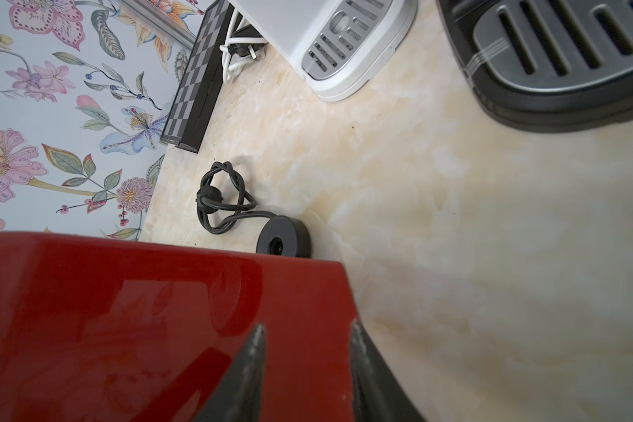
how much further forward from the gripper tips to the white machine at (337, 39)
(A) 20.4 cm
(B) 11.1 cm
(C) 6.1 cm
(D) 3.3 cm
(A)

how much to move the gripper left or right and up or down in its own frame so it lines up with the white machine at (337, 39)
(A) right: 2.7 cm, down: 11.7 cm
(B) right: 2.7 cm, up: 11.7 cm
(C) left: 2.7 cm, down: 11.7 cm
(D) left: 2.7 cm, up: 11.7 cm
(B)

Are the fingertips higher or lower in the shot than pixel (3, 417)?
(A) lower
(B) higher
(B)

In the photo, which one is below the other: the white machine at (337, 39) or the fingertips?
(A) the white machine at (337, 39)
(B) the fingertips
(B)

